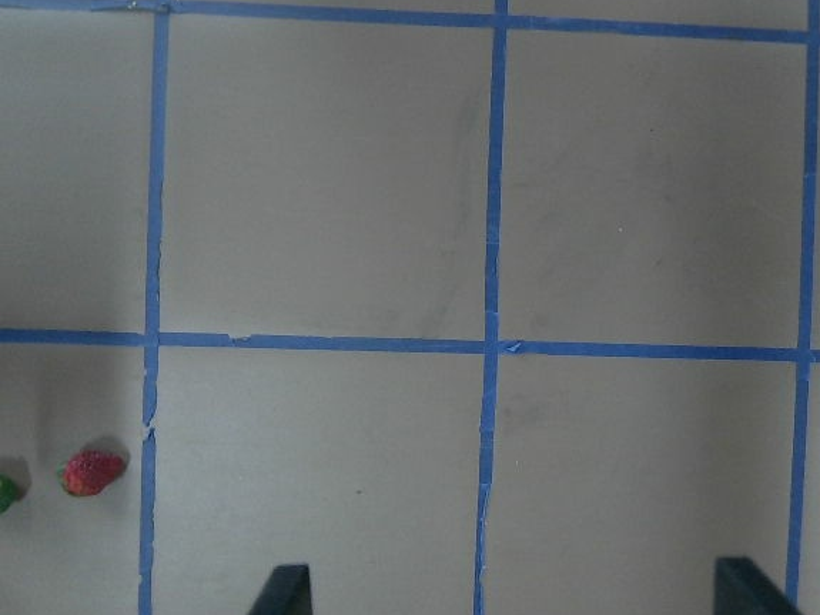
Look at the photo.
[INFO] the strawberry at (90, 470) along-axis offset from the fingertips: 28 centimetres
[INFO] end effector lateral offset to the strawberry at (90, 470): left by 26 centimetres
